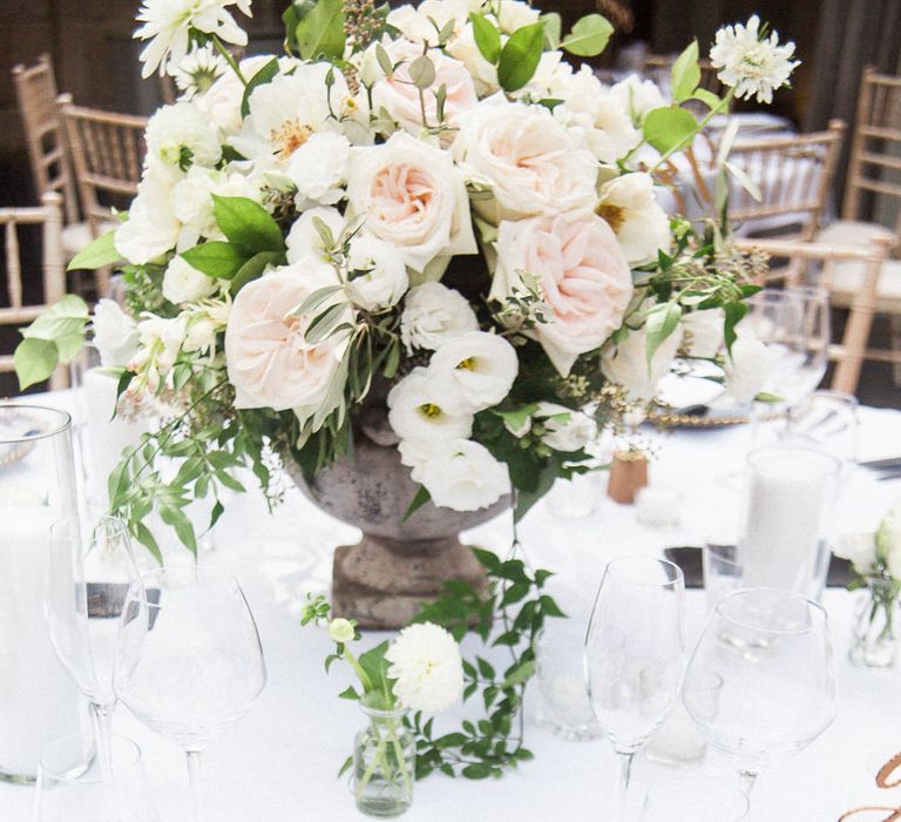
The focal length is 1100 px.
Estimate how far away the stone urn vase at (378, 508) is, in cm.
107.2
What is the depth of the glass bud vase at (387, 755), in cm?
84.9
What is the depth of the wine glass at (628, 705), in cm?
75.3
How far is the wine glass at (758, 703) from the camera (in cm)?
77.4
